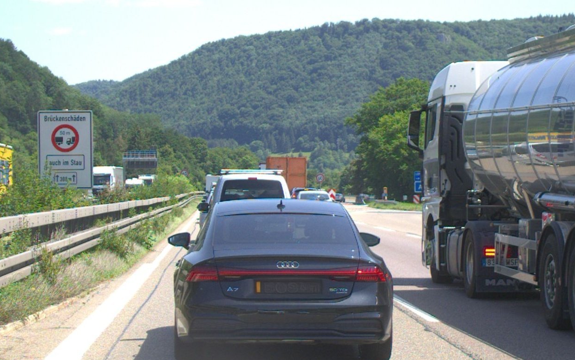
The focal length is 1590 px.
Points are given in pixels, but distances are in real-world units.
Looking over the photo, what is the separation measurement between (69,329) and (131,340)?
130 centimetres

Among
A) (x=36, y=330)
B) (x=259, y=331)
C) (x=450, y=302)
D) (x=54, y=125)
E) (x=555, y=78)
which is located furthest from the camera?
(x=54, y=125)

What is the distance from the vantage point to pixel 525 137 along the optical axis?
783 inches

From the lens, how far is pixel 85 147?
4076cm

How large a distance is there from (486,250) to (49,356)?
9173 millimetres

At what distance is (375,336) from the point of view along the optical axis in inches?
493

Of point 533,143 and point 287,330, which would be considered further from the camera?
point 533,143

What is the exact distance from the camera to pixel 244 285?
1255cm

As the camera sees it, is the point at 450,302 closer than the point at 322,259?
No

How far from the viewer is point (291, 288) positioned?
41.0 feet

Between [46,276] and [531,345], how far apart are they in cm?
647

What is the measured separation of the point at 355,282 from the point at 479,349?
3219 millimetres

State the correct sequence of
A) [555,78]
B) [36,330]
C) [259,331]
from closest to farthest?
[259,331]
[36,330]
[555,78]

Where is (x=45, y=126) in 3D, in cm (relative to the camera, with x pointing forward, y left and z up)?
(4073, 622, 135)

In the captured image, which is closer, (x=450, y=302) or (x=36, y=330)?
(x=36, y=330)

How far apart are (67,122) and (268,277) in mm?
28892

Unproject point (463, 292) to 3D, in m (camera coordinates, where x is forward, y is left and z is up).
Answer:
(23.70, -2.62, -1.66)

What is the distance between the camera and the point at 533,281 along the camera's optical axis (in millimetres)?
18948

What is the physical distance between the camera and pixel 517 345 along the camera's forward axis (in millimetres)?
15746

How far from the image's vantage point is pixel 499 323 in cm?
1834

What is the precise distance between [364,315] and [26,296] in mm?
5423

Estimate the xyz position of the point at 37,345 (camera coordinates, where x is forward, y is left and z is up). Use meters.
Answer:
(15.46, 2.44, -1.60)

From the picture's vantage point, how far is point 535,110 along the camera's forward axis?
19.7 meters
